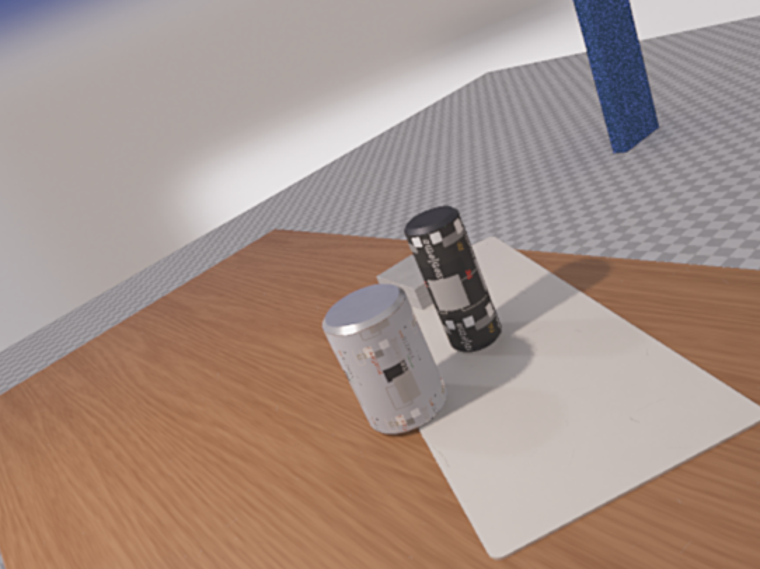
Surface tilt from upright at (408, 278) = 89°
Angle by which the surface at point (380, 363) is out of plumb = 0°
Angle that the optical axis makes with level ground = 22°
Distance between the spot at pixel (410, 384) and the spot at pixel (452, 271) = 0.114 meters
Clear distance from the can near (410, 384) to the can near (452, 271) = 0.044 meters
